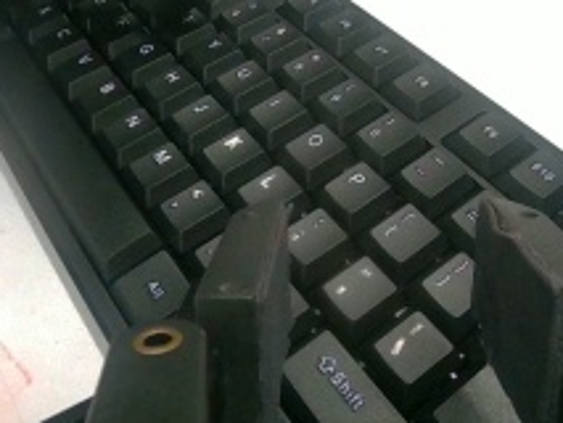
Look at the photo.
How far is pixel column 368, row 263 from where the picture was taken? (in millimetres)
140

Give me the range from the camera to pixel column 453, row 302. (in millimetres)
130

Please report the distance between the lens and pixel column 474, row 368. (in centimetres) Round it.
12

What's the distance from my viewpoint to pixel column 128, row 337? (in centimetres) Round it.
7

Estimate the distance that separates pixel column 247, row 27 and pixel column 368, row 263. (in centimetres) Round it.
10

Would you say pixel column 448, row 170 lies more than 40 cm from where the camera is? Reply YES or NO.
NO

